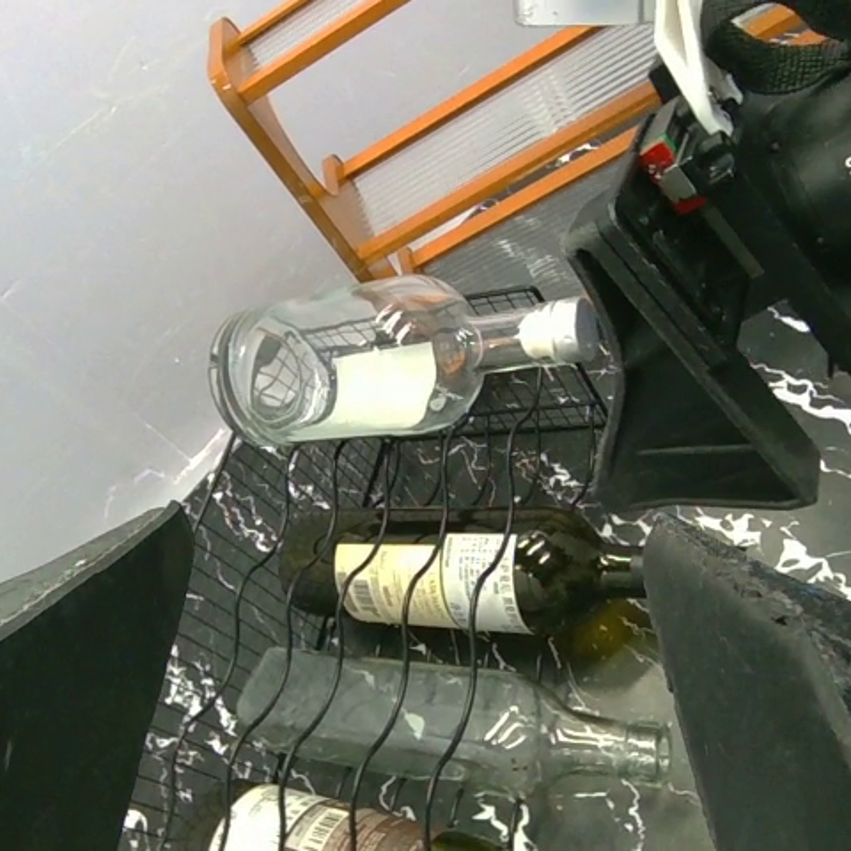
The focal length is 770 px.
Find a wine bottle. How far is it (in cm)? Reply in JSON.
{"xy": [561, 571], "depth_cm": 42.1}
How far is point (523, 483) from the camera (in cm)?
55.2
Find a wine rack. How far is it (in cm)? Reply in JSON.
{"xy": [483, 465], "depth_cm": 58.0}
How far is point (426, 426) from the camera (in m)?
0.44
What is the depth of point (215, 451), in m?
0.75
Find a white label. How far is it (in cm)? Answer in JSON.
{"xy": [383, 380], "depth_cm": 44.9}
